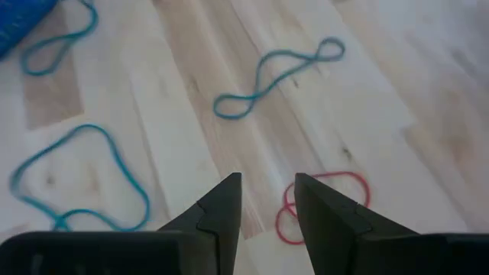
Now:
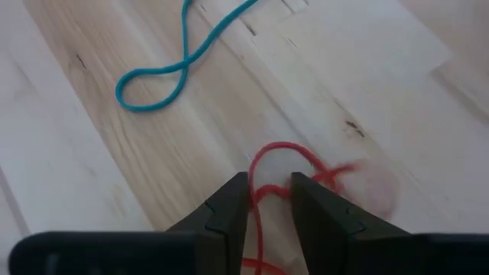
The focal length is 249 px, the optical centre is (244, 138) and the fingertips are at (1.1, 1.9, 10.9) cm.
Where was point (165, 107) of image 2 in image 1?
[239, 119]
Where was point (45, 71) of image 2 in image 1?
[175, 86]
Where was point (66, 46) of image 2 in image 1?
[188, 74]
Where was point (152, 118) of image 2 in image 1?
[231, 124]
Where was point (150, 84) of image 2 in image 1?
[233, 104]
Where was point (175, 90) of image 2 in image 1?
[246, 110]
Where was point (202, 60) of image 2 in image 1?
[264, 96]
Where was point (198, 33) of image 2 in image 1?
[264, 80]
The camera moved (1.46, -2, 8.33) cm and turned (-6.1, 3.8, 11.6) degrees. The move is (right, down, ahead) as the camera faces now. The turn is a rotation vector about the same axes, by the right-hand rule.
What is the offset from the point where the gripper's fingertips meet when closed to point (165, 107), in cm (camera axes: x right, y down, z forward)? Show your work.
Same point in image 1: (239, 119)
Lens distortion: small
Without the rotation = (239, 119) rotated by (6.1, -3.8, -11.6) degrees = (216, 95)
Parallax in x = 216 − 165 = 51 px
Pixels from centre = 216 − 244 = -28 px
Depth = (focal length × move right − pixels from centre × move ahead) / parallax = (249 × 1.46 − (-28) × 8.33) / 51 = (363.54 − (-233.24)) / 51 = 596.78 / 51 = 11.7 cm
Right of the camera = (x − centre x) × depth / focal length = (165 − 244) × 11.7 / 249 = -3.7 cm
Down from the camera = (y − centre y) × depth / focal length = (107 − 138) × 11.7 / 249 = -1.5 cm
Offset = (right, down, depth) − fingertips = (-3.7, -1.5, 11.7) − (1.1, 1.9, 10.9) = (-4.8, -3.4, 0.8) cm
Is that point where the fingertips would close? no
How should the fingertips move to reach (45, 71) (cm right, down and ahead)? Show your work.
Same point in image 1: (175, 86)
Lens distortion: small
Without the rotation = (175, 86) rotated by (6.1, -3.8, -11.6) degrees = (143, 74)
Parallax in x = 143 − 45 = 98 px
Pixels from centre = 143 − 244 = -101 px
Depth = (focal length × move right − pixels from centre × move ahead) / parallax = (249 × 1.46 − (-101) × 8.33) / 98 = (363.54 − (-841.33)) / 98 = 1204.87 / 98 = 12.3 cm
Right of the camera ≈ -10.0 cm
Down from the camera ≈ -3.3 cm
Offset = (right, down, depth) − fingertips = (-10.0, -3.3, 12.3) − (1.1, 1.9, 10.9) = (-11.1, -5.2, 1.4) cm
Is that point where the fingertips would close? no
